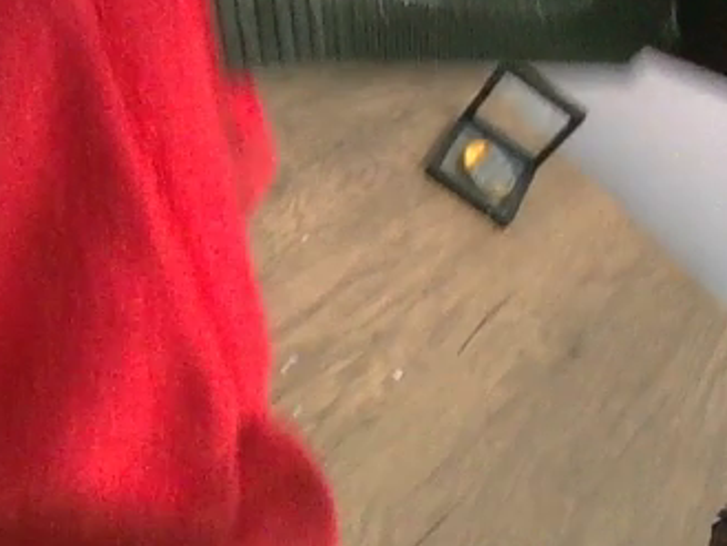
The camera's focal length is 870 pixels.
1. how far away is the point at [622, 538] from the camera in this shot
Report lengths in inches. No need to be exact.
20 in
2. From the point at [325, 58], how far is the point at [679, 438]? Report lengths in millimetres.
559 mm
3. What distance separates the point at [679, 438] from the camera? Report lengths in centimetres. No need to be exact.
58 cm
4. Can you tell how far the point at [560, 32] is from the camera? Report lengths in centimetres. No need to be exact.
9 cm
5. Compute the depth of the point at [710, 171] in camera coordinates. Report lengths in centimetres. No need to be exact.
71 cm
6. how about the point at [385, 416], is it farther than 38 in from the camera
no
